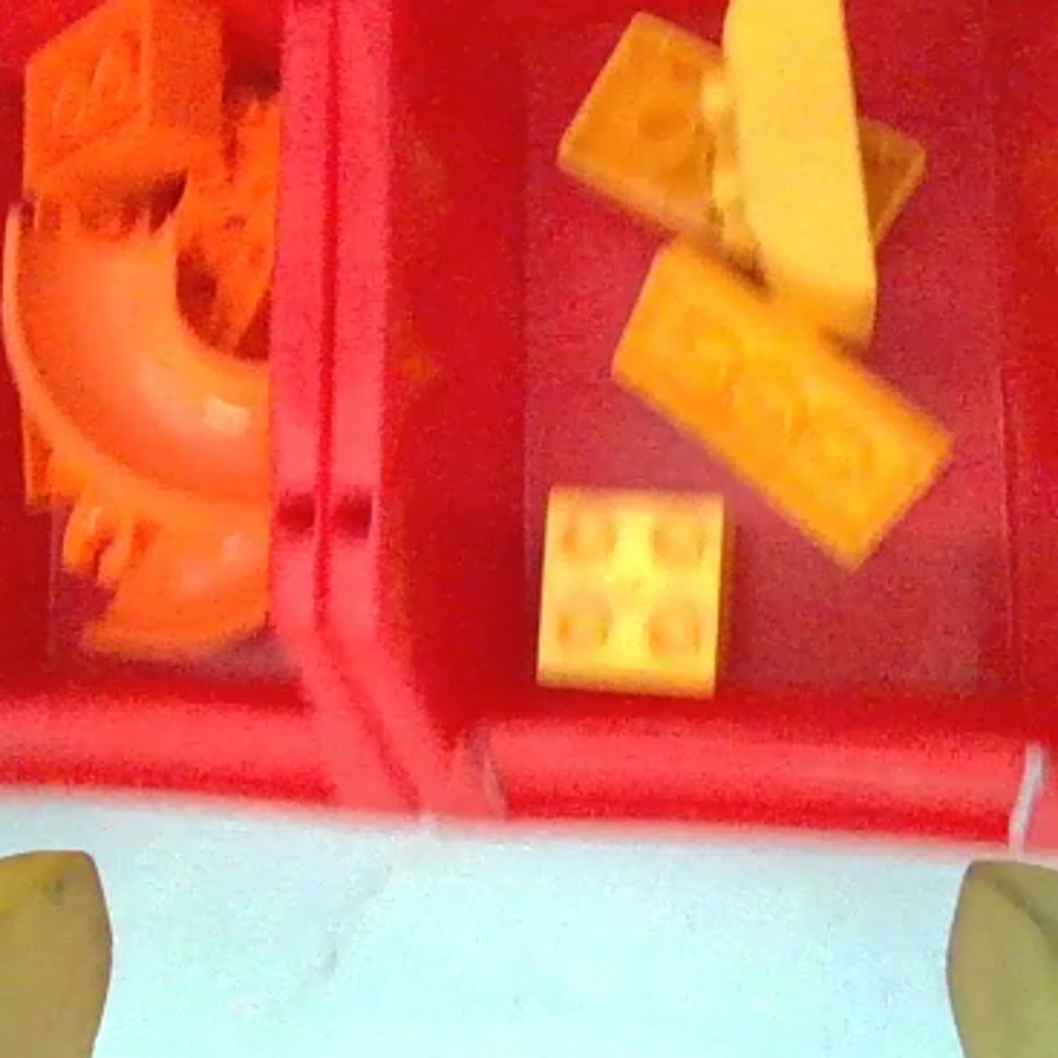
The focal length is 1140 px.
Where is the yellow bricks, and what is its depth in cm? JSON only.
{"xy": [768, 393], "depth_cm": 21.2}
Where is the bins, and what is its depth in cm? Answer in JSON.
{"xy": [753, 782], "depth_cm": 19.2}
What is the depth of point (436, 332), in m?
0.20
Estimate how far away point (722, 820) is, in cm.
19.8
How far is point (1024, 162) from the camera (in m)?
0.20
